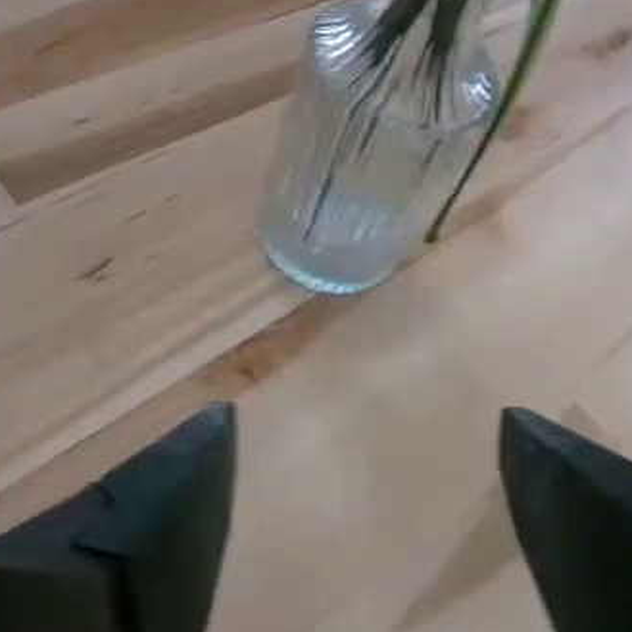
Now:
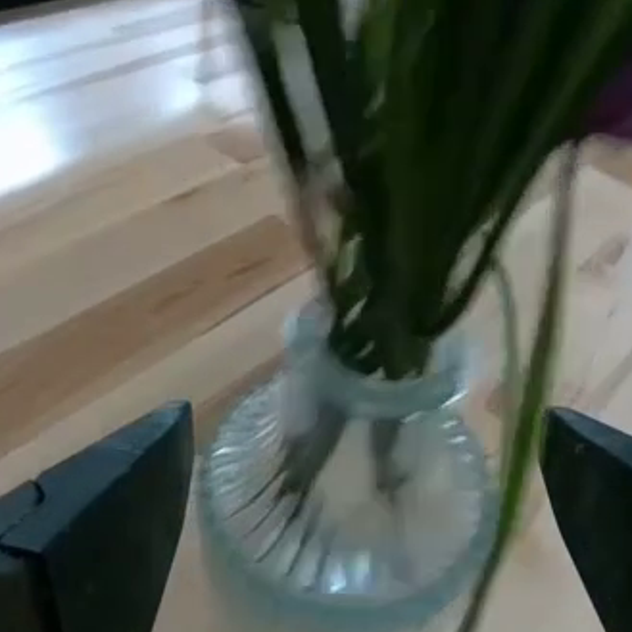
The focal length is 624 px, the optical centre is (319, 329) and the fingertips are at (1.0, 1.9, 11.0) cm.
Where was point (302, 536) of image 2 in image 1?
[383, 82]
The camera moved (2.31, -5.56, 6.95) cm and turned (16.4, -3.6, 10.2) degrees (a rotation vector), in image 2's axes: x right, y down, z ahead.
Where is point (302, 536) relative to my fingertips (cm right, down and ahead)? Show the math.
In image 1: (383, 82)
Lens distortion: small
Without the rotation = (383, 82) rotated by (-16.4, 3.6, -10.2) degrees = (390, 260)
Shift in y = 260 − 536 = -276 px
Pixels from centre = 260 − 329 = -69 px
Depth = (focal length × move down − pixels from centre × move ahead) ÷ shift = (624 × (-5.56) − (-69) × 6.95) ÷ (-276) = (-3469.44 − (-479.55)) ÷ (-276) = -2989.89 ÷ (-276) = 10.8 cm
Right of the camera = (x − centre x) × depth ÷ focal length = (302 − 319) × 10.8 ÷ 624 = -0.3 cm
Down from the camera = (y − centre y) × depth ÷ focal length = (536 − 329) × 10.8 ÷ 624 = 3.6 cm
Offset = (right, down, depth) − fingertips = (-0.3, 3.6, 10.8) − (1.0, 1.9, 11.0) = (-1.3, 1.7, -0.2) cm
Is that point where the fingertips would close? maybe
